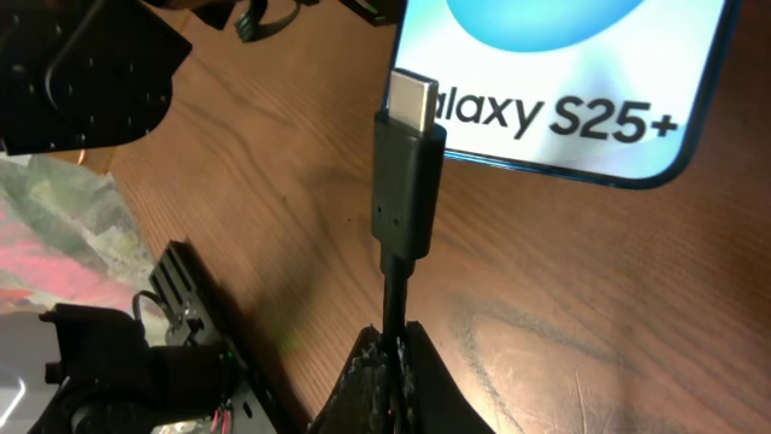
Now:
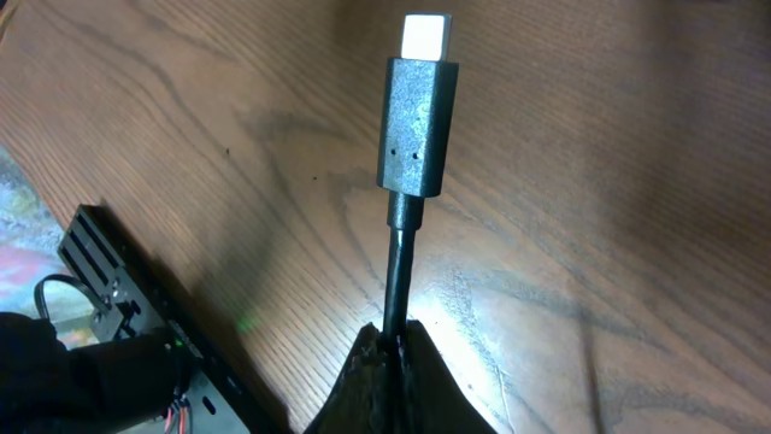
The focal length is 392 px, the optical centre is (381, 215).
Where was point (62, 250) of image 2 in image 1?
[152, 277]
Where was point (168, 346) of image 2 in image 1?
[221, 356]
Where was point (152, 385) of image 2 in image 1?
[205, 386]
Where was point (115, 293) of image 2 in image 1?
[186, 311]
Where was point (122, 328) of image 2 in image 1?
[188, 340]
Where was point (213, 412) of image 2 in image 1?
[250, 416]
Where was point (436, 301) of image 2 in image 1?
[441, 325]
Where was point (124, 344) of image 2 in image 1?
[189, 349]
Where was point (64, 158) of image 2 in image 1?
[163, 205]
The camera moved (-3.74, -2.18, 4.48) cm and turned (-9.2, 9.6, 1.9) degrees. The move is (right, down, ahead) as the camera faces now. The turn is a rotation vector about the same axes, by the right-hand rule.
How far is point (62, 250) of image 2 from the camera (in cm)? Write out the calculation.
Match in image 1: (152, 277)
Lens distortion: small
Corrected for the turn = (152, 277) rotated by (9.2, -9.6, -1.9) degrees = (59, 227)
Disparity in y = 227 - 250 = -23 px
Pixels from centre = 227 - 215 = 12 px
Depth = (focal length * move down - pixels from centre * move ahead) / disparity = (392 * (-2.18) - 12 * 4.48) / (-23) = (-854.56 - 53.76) / (-23) = -908.32 / (-23) = 39.5 cm
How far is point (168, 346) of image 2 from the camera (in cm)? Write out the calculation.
Match in image 1: (221, 356)
Lens distortion: small
Corrected for the turn = (221, 356) rotated by (9.2, -9.6, -1.9) degrees = (152, 303)
Disparity in y = 303 - 346 = -43 px
Pixels from centre = 303 - 215 = 88 px
Depth = (focal length * move down - pixels from centre * move ahead) / disparity = (392 * (-2.18) - 88 * 4.48) / (-43) = (-854.56 - 394.24) / (-43) = -1248.8 / (-43) = 29.0 cm
